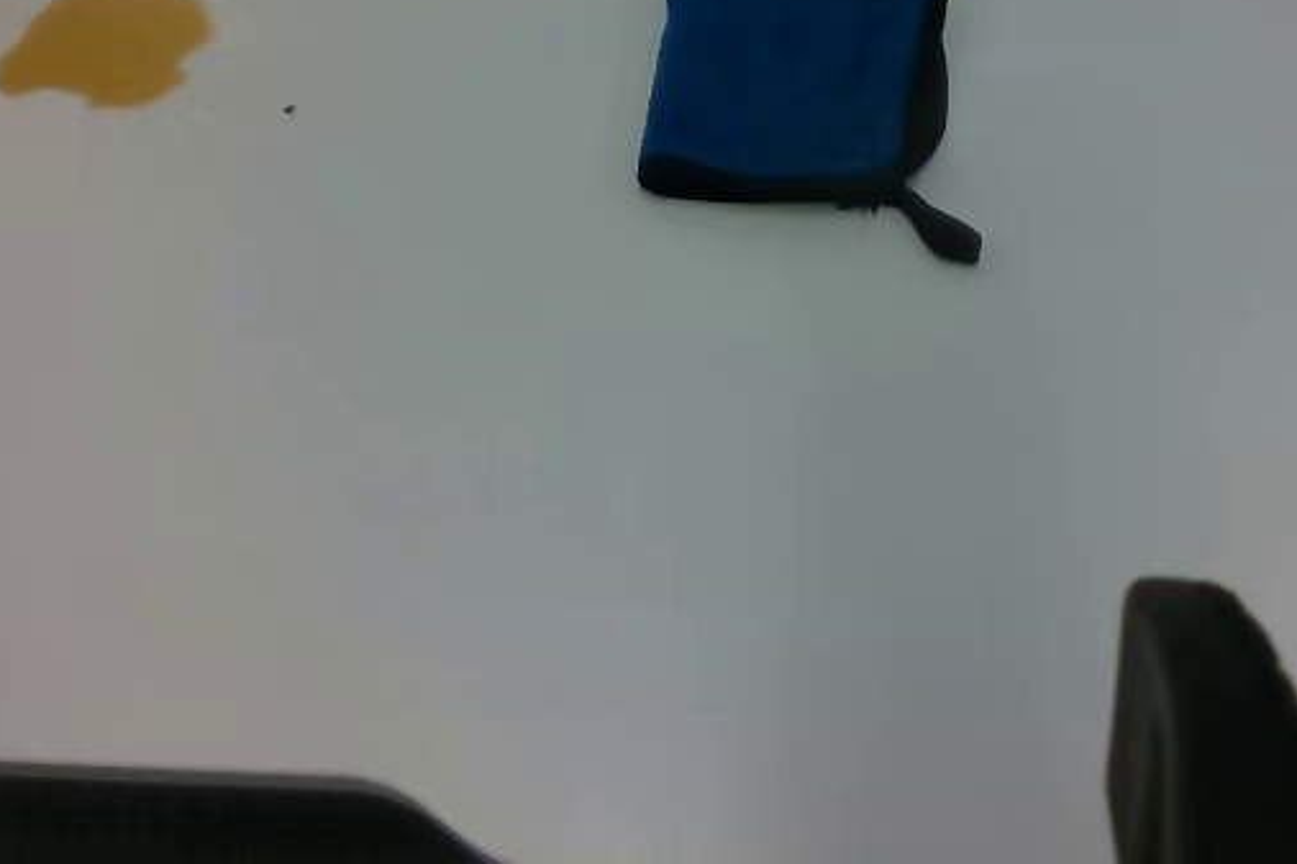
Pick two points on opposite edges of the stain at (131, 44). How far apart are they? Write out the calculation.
Actual size ≈ 7.1 cm
Endpoints: (16, 44), (203, 44)
Size in the image = 203 − 16 = 187 px
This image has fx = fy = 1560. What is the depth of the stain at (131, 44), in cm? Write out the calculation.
Distance = focal length × actual size / size in the image = 1560 × 7.1 / 187 = 59.2 cm
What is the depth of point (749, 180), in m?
0.553
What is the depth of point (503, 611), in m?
0.483
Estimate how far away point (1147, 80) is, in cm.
59.2
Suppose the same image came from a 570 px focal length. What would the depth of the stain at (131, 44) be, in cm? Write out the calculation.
Distance = focal length × actual size / size in the image = 570 × 7.1 / 187 = 21.6 cm
